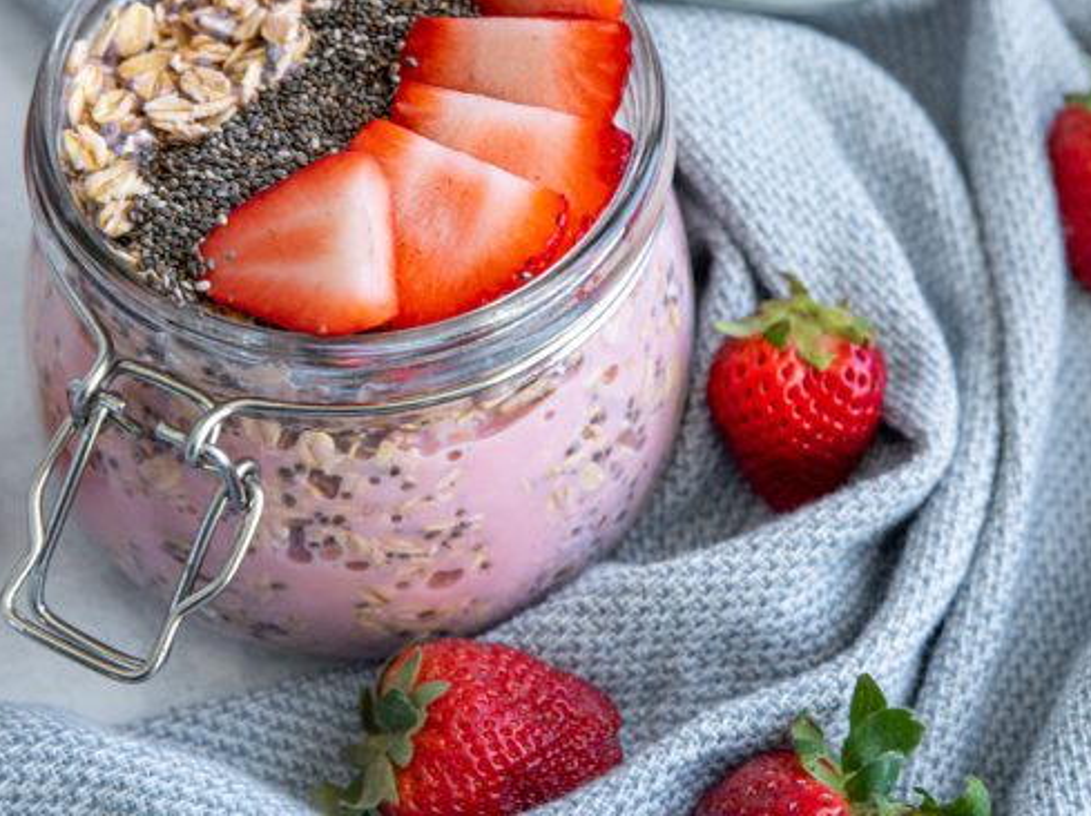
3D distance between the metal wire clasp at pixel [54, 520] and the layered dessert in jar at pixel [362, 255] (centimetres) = 6.2
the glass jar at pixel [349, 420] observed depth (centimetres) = 46.1
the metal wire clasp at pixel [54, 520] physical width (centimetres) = 3.3
